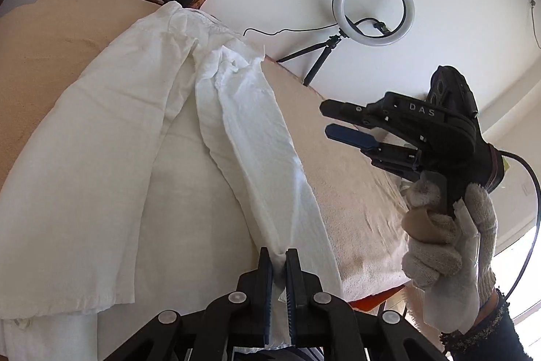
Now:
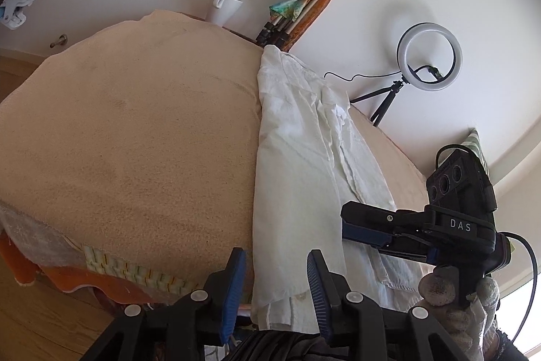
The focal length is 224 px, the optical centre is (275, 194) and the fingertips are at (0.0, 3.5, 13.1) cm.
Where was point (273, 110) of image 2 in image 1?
[102, 58]
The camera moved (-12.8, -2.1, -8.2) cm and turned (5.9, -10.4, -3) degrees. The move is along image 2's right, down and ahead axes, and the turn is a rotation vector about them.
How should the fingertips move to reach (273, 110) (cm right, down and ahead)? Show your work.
Same point in image 1: (102, 58)
Lens distortion: too large to triangulate
Depth by eye ≈ 26.7 cm
Right of the camera ≈ -0.2 cm
Down from the camera ≈ -10.6 cm
From the fingertips = (right, down, depth) - fingertips = (-0.2, -10.6, 26.7) - (0.0, 3.5, 13.1) = (-0.2, -14.1, 13.6) cm
If I closed now, would that point be between the fingertips? no
